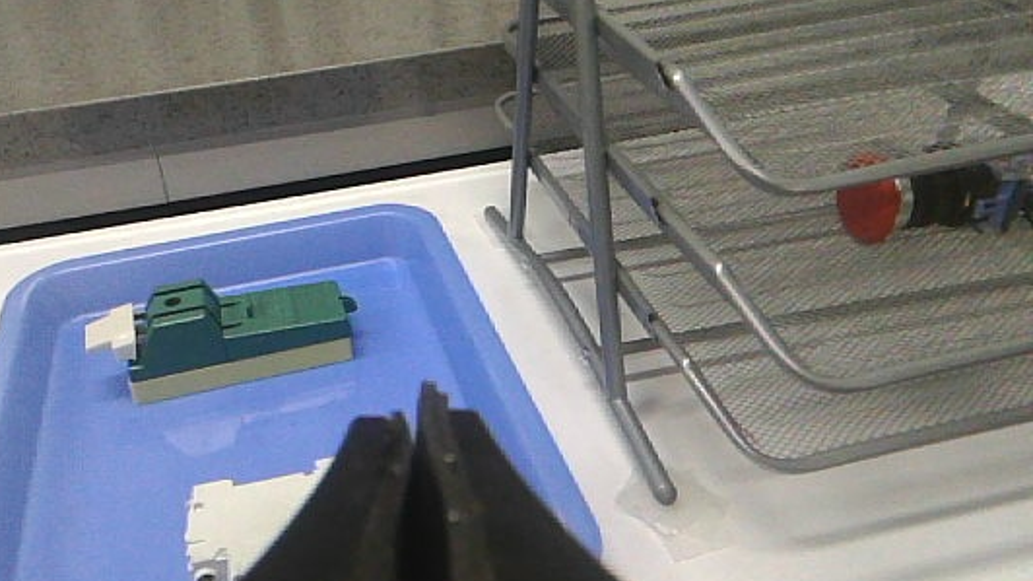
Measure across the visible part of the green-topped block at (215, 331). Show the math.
Real span ≈ 12.9 cm
Edge pixels: (116, 353), (353, 301)
Apparent span = √((353 - 116)² + (353 - 301)²) = 243 px
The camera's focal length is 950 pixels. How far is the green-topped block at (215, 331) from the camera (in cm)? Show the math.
Distance = focal length · real span / apparent span = 950 · 12.9 / 243 = 50.4 cm
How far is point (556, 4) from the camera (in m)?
0.472
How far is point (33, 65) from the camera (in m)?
0.732
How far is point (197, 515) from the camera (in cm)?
38.8
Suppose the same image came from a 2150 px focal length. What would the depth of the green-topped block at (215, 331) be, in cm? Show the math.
Distance = focal length · real span / apparent span = 2150 · 12.9 / 243 = 114.1 cm
